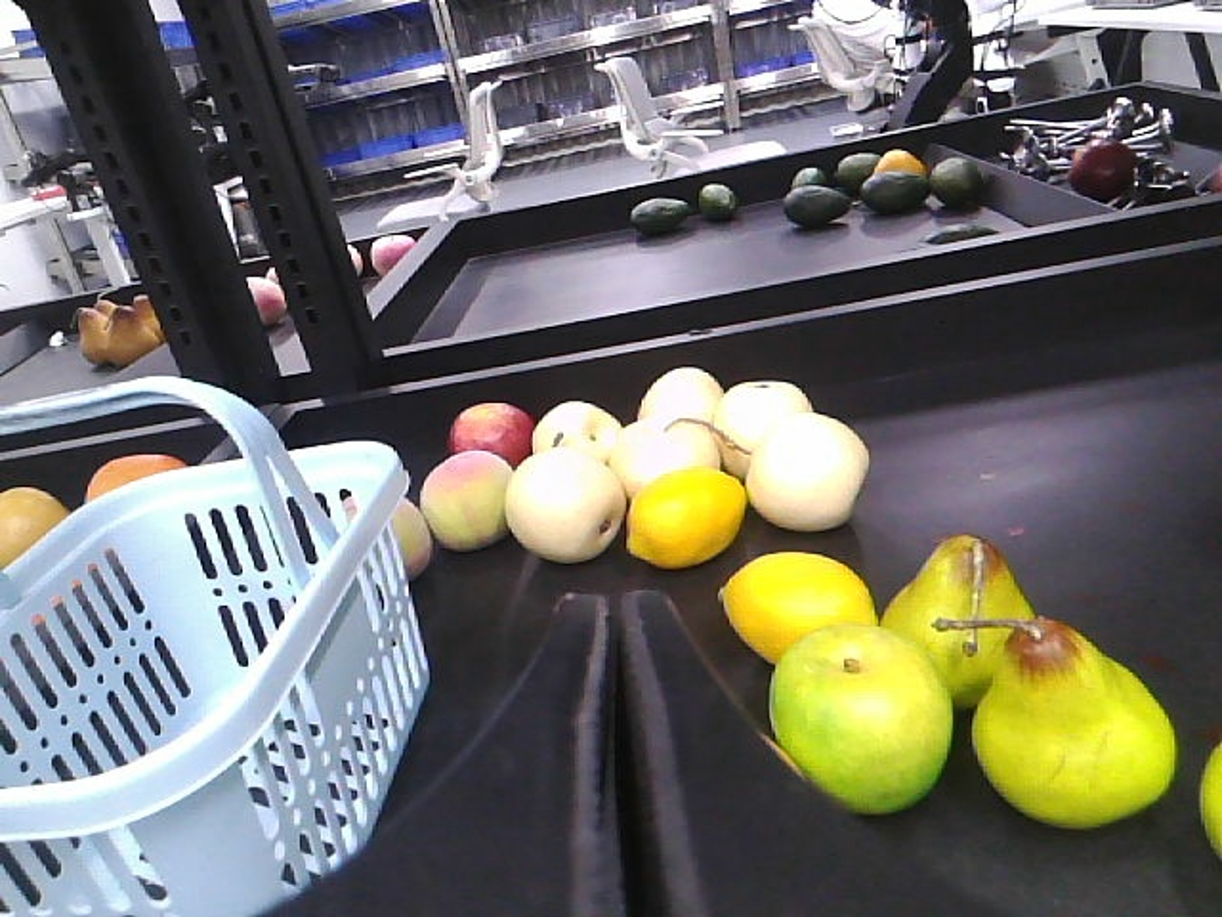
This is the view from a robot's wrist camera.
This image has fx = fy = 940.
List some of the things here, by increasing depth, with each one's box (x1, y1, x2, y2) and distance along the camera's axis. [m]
1. yellow-green pear: [972, 617, 1176, 829]; 0.378 m
2. green round fruit: [769, 623, 953, 814]; 0.402 m
3. yellow-green pear: [880, 535, 1035, 709]; 0.450 m
4. yellow lemon: [720, 552, 878, 663]; 0.507 m
5. white plastic basket: [0, 378, 428, 917]; 0.607 m
6. yellow lemon: [626, 466, 747, 569]; 0.623 m
7. red apple: [449, 401, 535, 466]; 0.792 m
8. orange fruit: [86, 453, 187, 502]; 0.807 m
9. green round fruit: [928, 157, 985, 210]; 1.310 m
10. green round fruit: [859, 172, 930, 214]; 1.375 m
11. green round fruit: [783, 185, 852, 229]; 1.380 m
12. orange fruit: [874, 149, 928, 176]; 1.410 m
13. green round fruit: [834, 153, 882, 195]; 1.489 m
14. green round fruit: [790, 166, 832, 187]; 1.521 m
15. green round fruit: [697, 183, 737, 222]; 1.539 m

